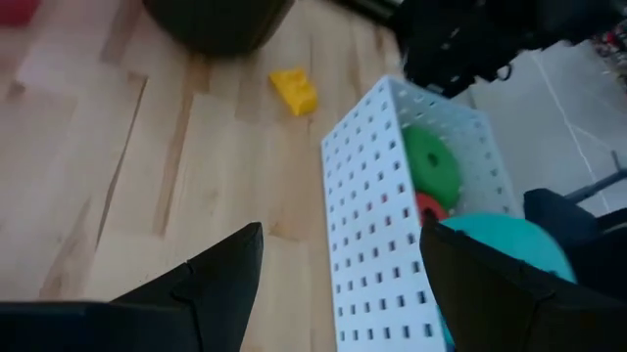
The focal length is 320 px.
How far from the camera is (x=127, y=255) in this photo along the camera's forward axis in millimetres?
237

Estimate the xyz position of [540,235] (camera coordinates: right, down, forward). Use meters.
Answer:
(0.161, 0.040, 0.226)

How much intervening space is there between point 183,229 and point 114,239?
5.0 centimetres

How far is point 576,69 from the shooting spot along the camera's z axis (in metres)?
4.275

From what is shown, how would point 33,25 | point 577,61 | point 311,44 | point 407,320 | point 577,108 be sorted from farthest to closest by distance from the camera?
1. point 577,61
2. point 577,108
3. point 311,44
4. point 33,25
5. point 407,320

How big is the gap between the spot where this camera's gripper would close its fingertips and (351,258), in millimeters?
186

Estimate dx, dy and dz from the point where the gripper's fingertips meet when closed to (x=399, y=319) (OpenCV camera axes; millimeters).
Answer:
(48, 80, 112)

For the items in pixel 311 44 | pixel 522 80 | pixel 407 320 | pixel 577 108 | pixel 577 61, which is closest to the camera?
pixel 407 320

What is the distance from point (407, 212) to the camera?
23.9 centimetres

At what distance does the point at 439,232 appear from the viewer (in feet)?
0.314

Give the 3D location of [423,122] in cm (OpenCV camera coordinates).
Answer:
(11.9, -6.2, 35.0)

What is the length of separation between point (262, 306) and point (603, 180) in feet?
5.396

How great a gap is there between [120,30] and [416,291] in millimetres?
359

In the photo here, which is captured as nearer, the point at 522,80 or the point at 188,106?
the point at 188,106

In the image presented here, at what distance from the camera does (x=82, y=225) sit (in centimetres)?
23.0

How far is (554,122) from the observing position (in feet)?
10.606

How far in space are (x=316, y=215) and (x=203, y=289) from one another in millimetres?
274

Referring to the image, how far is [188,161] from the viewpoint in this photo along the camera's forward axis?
0.954 ft

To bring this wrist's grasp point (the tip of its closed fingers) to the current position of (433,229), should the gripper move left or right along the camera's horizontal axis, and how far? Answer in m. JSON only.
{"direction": "right", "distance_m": 0.026}

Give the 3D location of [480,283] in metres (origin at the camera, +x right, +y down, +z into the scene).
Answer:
(0.039, 0.025, 0.075)

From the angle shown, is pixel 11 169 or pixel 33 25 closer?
pixel 11 169

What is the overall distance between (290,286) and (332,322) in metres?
0.053

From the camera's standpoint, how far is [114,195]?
249 mm

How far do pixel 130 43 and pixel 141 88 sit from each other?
0.054 meters

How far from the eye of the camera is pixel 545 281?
65 mm

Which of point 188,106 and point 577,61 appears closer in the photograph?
point 188,106

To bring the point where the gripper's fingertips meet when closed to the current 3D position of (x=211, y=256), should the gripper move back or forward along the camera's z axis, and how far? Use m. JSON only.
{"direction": "back", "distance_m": 0.032}
